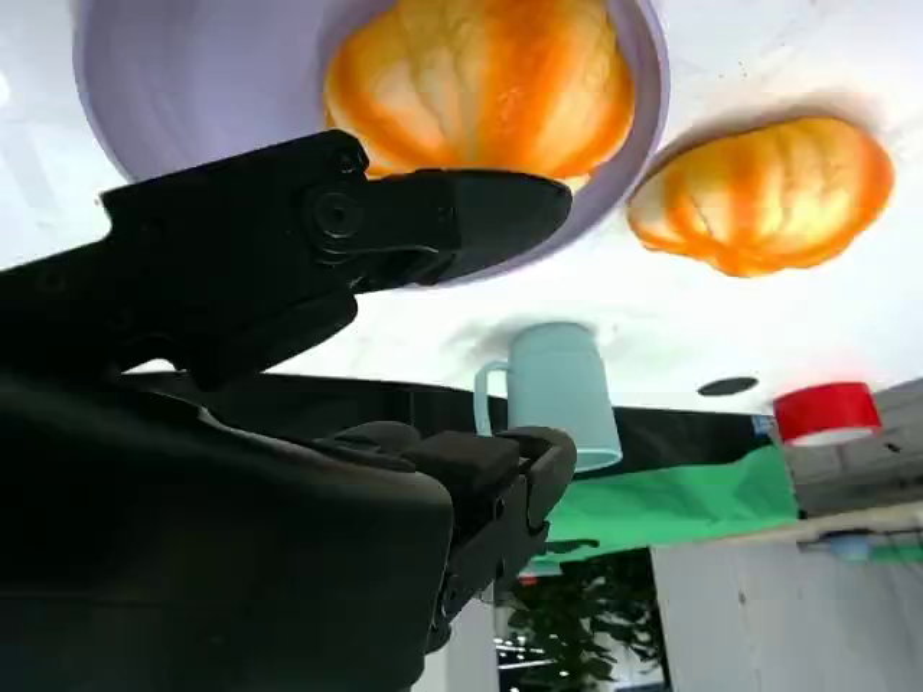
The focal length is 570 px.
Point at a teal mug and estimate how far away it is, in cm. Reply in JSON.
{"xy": [555, 371], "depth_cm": 40.2}
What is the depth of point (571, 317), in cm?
40.8
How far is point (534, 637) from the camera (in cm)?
394.5
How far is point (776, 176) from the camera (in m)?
0.225
